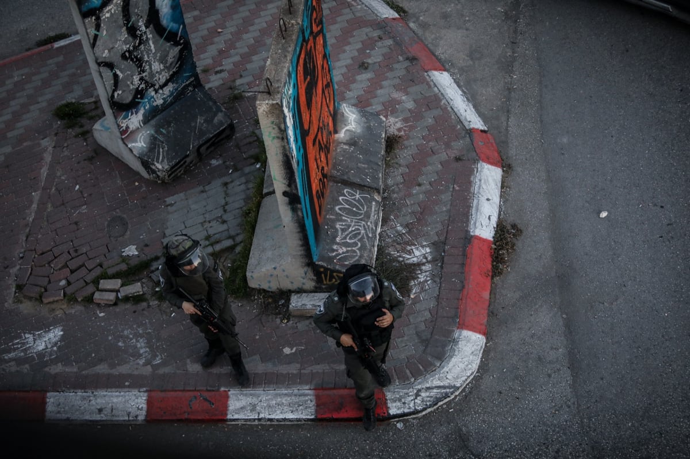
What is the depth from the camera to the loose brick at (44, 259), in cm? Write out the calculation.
Edges: (34, 263), (53, 255)
Actual size across the line of sight ≈ 23.4 cm
Size in the image = √((53 - 34)² + (263 - 255)²) = 21 px
Focal length ≈ 580 px
Distance from the camera = focal length × actual size / size in the image = 580 × 23.4 / 21 = 646.3 cm
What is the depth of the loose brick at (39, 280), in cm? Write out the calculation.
Edges: (27, 280), (48, 282)
Actual size across the line of sight ≈ 22.7 cm
Size in the image = √((48 - 27)² + (282 - 280)²) = 21 px
Distance from the camera = focal length × actual size / size in the image = 580 × 22.7 / 21 = 627.0 cm
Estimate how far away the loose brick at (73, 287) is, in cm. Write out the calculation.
Edges: (65, 293), (85, 281)
Actual size across the line of sight ≈ 23.6 cm
Size in the image = √((85 - 65)² + (293 - 281)²) = 23 px
Distance from the camera = focal length × actual size / size in the image = 580 × 23.6 / 23 = 595.1 cm
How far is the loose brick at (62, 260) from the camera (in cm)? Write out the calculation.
Edges: (52, 268), (69, 254)
Actual size across the line of sight ≈ 24.3 cm
Size in the image = √((69 - 52)² + (268 - 254)²) = 22 px
Distance from the camera = focal length × actual size / size in the image = 580 × 24.3 / 22 = 640.6 cm
